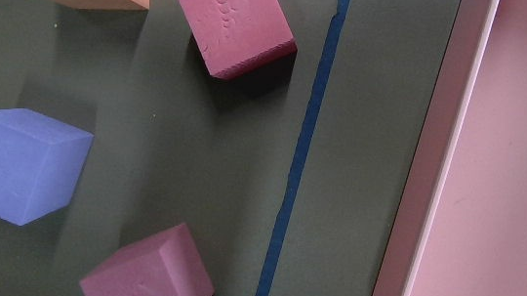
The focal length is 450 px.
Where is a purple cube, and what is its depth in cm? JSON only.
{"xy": [39, 150], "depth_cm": 29.8}
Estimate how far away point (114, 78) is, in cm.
35.6
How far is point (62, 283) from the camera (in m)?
0.360
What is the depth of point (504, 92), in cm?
34.5
